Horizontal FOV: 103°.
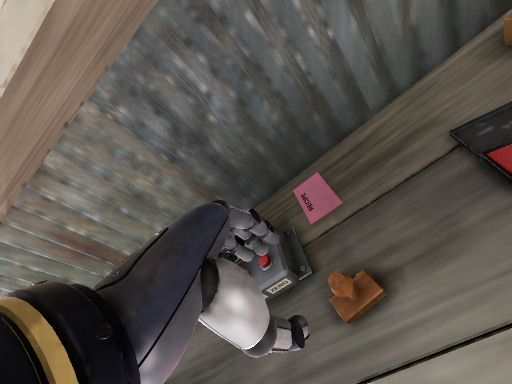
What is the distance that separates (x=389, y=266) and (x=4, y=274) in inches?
40.79

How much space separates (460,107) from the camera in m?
0.362

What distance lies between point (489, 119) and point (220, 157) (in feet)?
1.635

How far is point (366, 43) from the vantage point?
0.430 metres

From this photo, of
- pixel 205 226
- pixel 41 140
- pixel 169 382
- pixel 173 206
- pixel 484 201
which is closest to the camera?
pixel 205 226

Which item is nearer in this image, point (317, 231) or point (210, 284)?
point (210, 284)

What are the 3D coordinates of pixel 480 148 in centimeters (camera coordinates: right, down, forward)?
(33.0, -6.4, 30.2)

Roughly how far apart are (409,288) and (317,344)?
14.9cm

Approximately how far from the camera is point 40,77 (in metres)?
0.215

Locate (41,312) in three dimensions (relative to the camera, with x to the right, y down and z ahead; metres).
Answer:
(-0.054, 0.030, 0.051)

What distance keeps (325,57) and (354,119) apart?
16.8cm

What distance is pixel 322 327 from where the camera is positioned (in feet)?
1.003

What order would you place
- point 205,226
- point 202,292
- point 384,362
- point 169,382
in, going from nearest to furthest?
point 202,292 → point 205,226 → point 384,362 → point 169,382

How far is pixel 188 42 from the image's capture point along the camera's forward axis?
15.55 inches

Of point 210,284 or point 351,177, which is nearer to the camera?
point 210,284

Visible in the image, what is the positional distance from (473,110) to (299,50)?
12.90 inches

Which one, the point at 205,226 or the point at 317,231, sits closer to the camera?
the point at 205,226

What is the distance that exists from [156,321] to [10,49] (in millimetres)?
256

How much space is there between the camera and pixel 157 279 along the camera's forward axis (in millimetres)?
74

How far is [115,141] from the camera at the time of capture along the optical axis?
1.525ft

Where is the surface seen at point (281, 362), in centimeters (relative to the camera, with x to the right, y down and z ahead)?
(3.9, 26.2, 31.5)

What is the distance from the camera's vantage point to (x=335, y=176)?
464 mm

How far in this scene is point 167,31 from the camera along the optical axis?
1.238 feet
